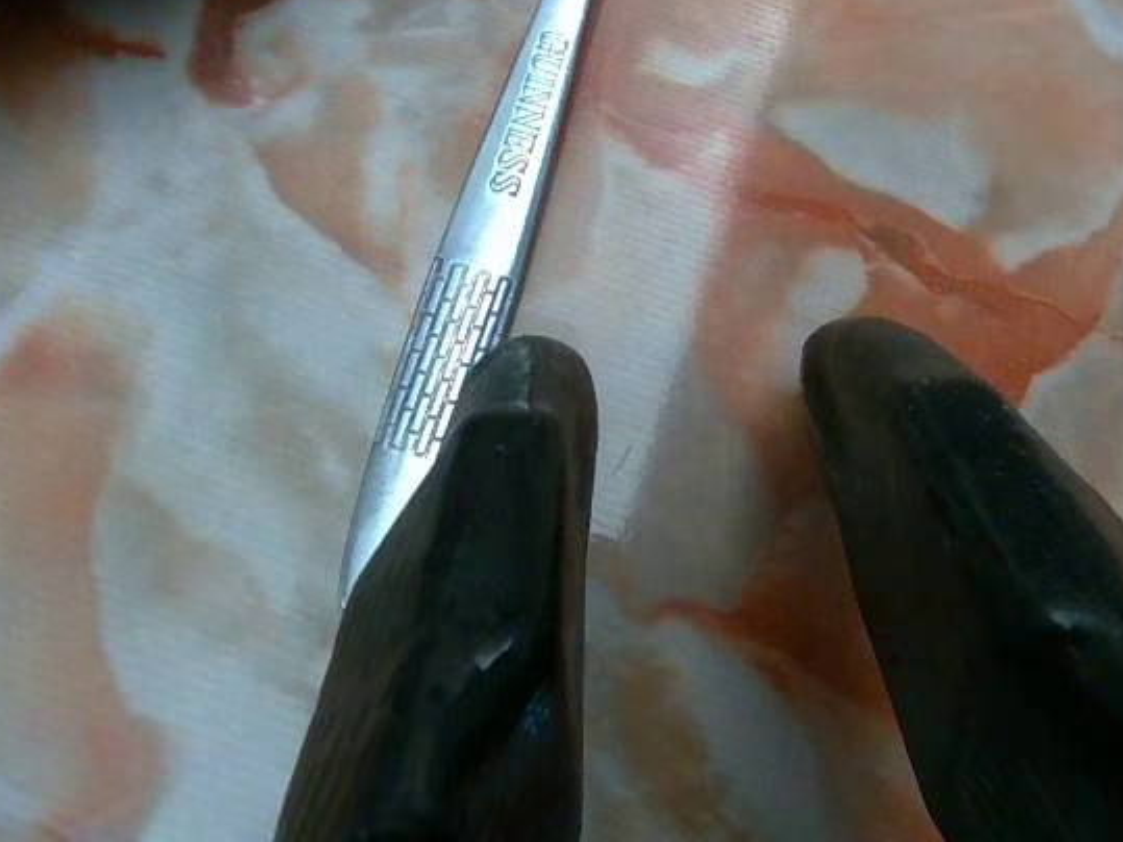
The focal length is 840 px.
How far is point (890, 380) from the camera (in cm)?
7.7
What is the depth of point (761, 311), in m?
0.12
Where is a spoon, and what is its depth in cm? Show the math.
Position in the image: (515, 157)
Endpoints: (454, 210), (533, 236)
Size in pixels = √((533 − 454)² + (236 − 210)²) = 83 px
True size ≈ 1.1 cm
Depth = focal length × true size / size in pixels = 840 × 1.1 / 83 = 11.1 cm
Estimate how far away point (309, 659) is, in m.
0.10
